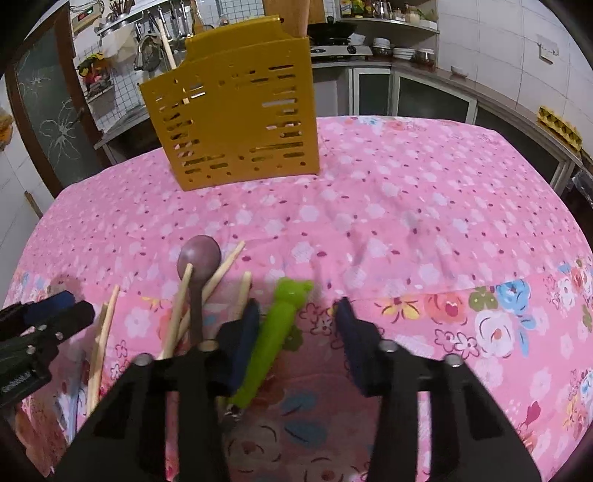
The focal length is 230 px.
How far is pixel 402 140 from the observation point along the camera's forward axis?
0.24 m

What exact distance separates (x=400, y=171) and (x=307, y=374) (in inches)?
7.58

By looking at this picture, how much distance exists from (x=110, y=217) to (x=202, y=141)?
164 millimetres

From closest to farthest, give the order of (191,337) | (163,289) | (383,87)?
(191,337), (163,289), (383,87)

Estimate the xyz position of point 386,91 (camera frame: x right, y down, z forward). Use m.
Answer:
(0.506, -0.865, 1.020)

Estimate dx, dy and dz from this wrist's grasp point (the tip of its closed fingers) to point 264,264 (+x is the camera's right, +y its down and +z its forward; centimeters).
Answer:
(-2.2, -2.3, 2.0)

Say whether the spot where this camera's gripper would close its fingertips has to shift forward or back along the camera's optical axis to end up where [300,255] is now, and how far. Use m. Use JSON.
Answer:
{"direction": "forward", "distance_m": 0.021}

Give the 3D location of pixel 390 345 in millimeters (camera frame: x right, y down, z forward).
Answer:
(35, 38, 75)

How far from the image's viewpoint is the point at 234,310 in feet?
0.42

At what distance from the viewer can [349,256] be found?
0.15 metres

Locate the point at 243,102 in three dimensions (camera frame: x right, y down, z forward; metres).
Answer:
(-0.044, -0.114, 0.156)

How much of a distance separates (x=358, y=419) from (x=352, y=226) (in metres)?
0.12

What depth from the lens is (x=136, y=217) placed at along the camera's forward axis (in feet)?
0.67

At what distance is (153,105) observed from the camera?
5.70 inches

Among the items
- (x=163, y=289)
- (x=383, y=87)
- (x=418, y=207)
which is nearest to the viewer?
(x=163, y=289)

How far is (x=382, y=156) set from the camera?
0.22 metres

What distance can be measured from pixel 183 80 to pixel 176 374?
0.650 feet

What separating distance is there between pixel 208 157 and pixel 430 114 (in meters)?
1.21

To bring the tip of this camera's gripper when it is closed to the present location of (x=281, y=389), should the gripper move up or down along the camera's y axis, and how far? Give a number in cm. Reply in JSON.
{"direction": "down", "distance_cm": 3.7}

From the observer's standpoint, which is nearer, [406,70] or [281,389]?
[281,389]

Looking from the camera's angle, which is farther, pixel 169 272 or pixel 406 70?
pixel 406 70

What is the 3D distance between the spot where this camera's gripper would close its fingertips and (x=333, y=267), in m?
0.03

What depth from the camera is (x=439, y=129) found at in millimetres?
264

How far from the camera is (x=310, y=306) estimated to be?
4.99 inches

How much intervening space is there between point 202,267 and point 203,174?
11.2 centimetres

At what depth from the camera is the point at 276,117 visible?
168mm

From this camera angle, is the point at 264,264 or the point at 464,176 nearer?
the point at 264,264
